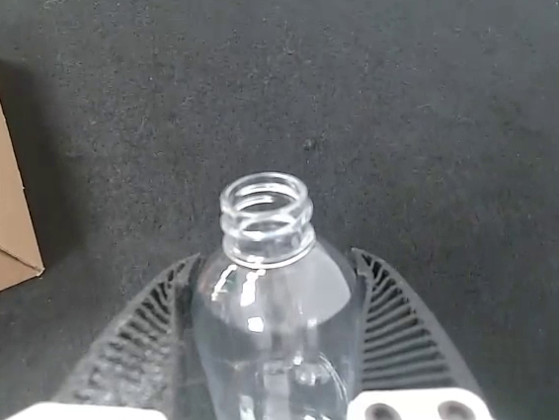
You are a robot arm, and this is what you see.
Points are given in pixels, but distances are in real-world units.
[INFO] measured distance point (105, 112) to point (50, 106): 34 millimetres
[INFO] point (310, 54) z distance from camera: 279 millimetres
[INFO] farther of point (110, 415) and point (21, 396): point (21, 396)
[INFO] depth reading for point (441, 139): 254 millimetres
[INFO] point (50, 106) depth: 273 millimetres
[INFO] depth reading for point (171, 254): 235 millimetres
